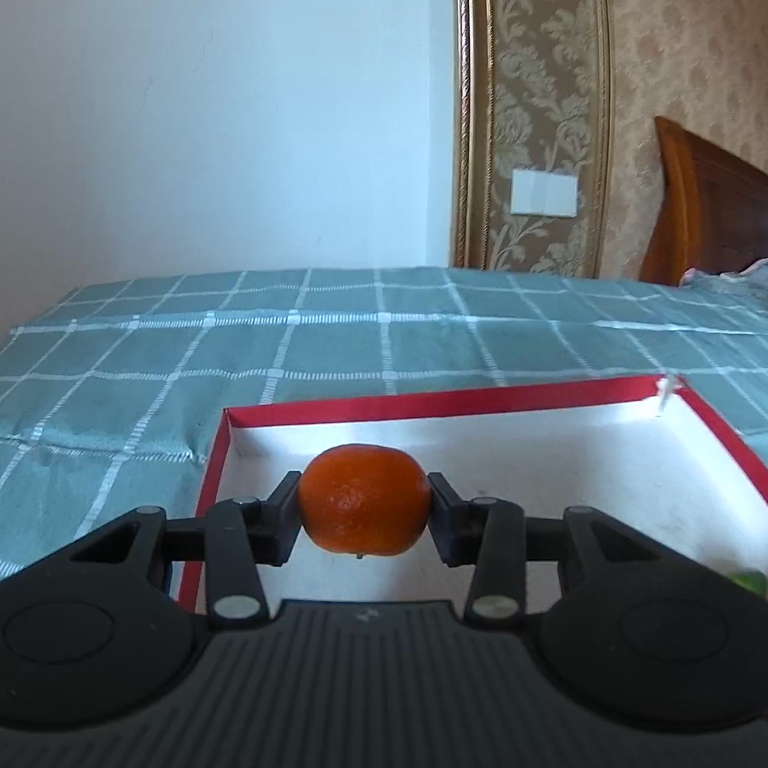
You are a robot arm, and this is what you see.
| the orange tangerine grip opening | 38 millimeters |
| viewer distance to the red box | 261 millimeters |
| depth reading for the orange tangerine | 117 millimeters |
